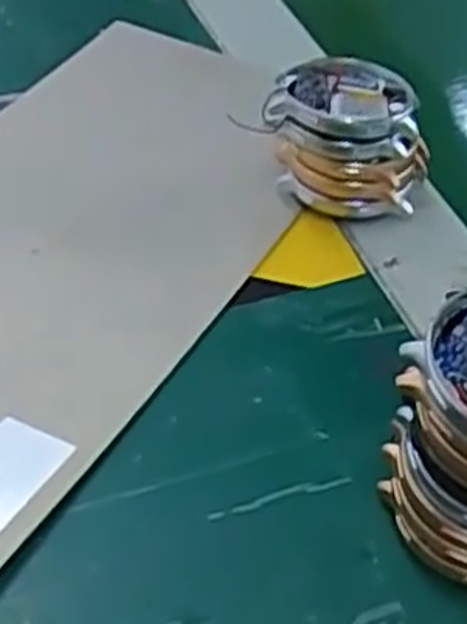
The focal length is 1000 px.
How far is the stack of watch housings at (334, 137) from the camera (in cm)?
34.5
